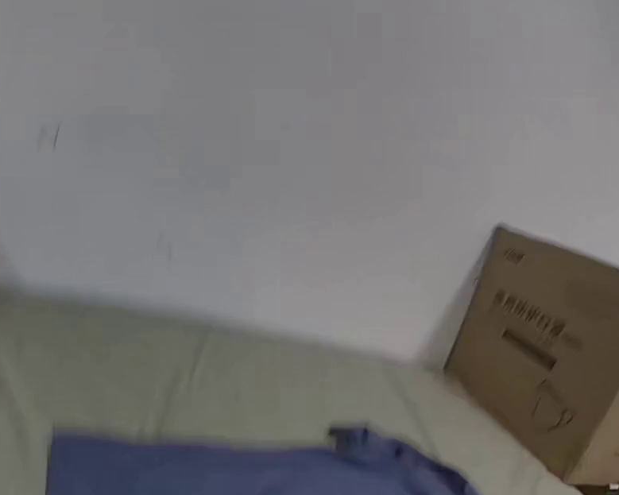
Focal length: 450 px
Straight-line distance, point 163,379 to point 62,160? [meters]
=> 0.600 m
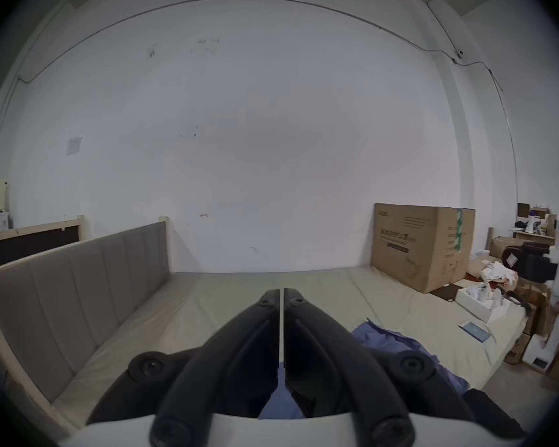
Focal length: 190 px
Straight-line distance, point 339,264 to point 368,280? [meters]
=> 0.308 m
